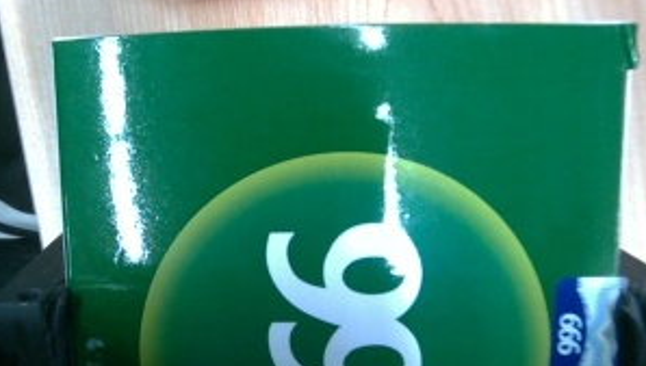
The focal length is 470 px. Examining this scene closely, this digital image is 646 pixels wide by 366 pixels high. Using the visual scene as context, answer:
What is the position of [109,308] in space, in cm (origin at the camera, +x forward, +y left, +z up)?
(6.6, 3.1, -1.9)

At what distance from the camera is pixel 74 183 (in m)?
0.06

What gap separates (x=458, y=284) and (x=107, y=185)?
0.05 meters

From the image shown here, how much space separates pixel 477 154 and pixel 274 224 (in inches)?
1.17

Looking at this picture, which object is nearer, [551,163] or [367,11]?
[551,163]

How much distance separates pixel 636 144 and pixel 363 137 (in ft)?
0.48

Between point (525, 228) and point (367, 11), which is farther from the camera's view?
point (367, 11)

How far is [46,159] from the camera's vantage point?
5.88 inches

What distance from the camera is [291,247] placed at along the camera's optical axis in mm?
66

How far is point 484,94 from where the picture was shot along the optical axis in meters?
0.07

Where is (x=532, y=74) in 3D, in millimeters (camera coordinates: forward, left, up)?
(67, -28, 14)

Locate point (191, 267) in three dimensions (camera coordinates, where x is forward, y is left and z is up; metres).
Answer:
(0.065, 0.019, -0.012)

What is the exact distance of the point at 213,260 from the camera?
6.5 cm

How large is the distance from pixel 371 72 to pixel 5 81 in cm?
23.5

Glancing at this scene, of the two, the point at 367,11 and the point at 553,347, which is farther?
the point at 367,11

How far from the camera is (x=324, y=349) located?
6.7cm

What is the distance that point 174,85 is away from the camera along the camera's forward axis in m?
0.06

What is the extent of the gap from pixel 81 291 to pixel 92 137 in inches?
0.90

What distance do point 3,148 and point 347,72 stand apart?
0.25 metres

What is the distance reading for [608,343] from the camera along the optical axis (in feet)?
0.24

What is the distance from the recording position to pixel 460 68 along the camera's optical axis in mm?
66
